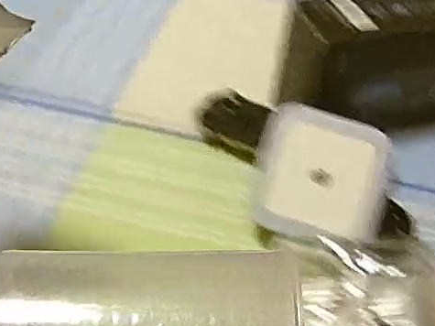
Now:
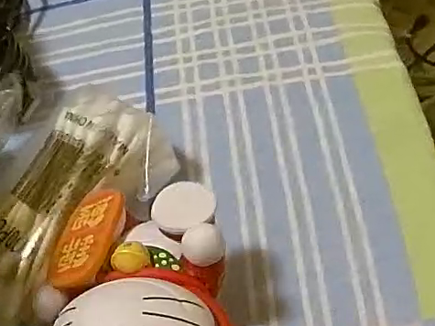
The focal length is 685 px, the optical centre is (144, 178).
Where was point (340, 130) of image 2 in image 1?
out of view
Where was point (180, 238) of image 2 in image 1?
out of view
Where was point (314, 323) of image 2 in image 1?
out of view
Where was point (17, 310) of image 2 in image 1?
out of view
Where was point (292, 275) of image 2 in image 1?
out of view
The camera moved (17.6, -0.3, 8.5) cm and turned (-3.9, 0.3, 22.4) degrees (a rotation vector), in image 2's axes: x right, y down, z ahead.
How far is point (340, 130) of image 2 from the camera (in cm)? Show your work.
In image 1: out of view, so can't triangulate
Estimated depth ~ 22.0 cm
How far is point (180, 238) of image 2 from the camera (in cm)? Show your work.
In image 1: out of view, so can't triangulate
Estimated depth ~ 14.9 cm
